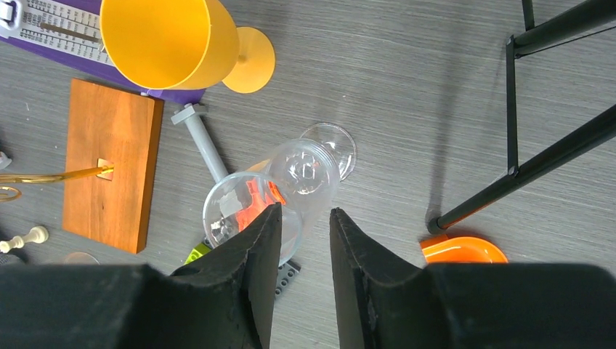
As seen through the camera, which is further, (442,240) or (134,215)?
(134,215)

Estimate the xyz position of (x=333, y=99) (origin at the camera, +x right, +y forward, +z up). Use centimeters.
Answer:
(2.7, 36.1, 8.7)

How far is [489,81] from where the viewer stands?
32.8 centimetres

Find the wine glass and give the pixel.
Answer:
(305, 171)

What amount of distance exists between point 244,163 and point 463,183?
0.854ft

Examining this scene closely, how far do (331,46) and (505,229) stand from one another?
285 mm

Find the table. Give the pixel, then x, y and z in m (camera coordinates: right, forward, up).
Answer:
[407, 87], at (0.107, 0.344, 0.097)

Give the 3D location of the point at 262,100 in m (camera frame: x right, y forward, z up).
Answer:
(-0.057, 0.376, 0.090)

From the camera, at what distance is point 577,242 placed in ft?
1.12

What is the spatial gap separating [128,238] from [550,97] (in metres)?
0.53

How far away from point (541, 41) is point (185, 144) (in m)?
0.39

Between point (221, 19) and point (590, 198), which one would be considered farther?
point (590, 198)

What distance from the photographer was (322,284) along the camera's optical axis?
0.41 meters

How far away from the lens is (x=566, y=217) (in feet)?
1.11

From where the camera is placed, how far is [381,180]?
1.208ft

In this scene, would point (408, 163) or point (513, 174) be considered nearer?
point (513, 174)

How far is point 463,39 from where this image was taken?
325 millimetres

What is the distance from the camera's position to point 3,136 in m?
0.46

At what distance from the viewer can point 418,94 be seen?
0.34 m
